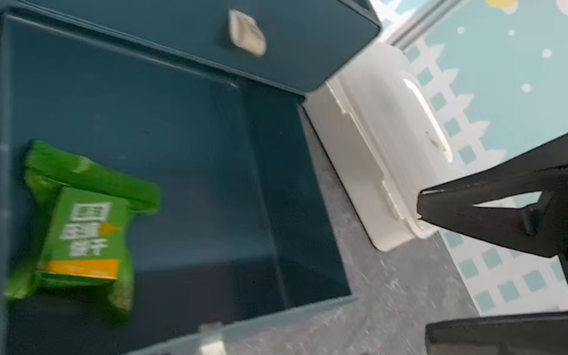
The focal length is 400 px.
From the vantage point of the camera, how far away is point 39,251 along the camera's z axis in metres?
0.199

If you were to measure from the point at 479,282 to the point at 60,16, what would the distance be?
766 mm

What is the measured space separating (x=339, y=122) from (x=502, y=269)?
1.410 feet

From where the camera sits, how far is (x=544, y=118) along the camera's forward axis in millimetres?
653

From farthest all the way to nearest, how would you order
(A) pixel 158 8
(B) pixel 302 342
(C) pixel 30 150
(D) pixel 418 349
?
(D) pixel 418 349 → (B) pixel 302 342 → (C) pixel 30 150 → (A) pixel 158 8

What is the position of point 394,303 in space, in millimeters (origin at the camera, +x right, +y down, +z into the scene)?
(147, 152, 517)

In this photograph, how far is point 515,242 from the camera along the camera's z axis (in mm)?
194

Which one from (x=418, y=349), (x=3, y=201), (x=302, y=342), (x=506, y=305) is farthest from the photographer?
(x=506, y=305)

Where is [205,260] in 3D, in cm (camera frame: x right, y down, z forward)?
(-4.8, 4.9, 26.8)

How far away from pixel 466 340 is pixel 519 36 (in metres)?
0.724

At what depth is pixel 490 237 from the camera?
0.194 metres

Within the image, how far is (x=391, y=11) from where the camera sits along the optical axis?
30.19 inches

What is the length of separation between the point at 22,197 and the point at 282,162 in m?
0.163

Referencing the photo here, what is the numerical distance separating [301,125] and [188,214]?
100 millimetres

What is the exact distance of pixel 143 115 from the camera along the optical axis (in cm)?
28.1

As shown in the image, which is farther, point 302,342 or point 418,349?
point 418,349

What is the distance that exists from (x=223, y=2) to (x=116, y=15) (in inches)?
1.96

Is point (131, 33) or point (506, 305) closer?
point (131, 33)

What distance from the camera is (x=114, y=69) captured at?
280 mm

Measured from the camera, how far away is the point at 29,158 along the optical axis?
0.218m

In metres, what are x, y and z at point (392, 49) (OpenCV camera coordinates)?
(0.165, -0.180, 0.576)

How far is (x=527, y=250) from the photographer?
19.6 cm
